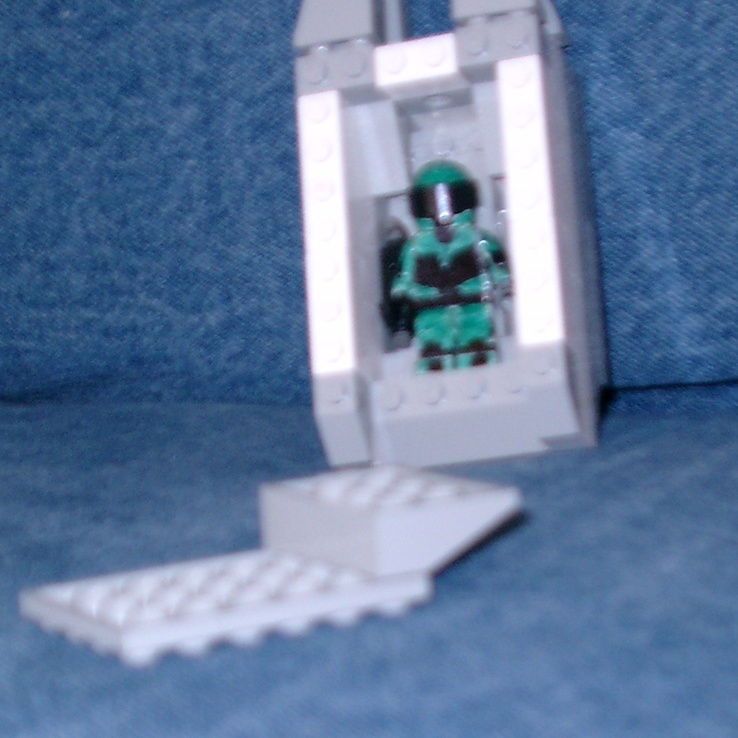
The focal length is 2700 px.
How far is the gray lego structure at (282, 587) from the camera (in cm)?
38.3
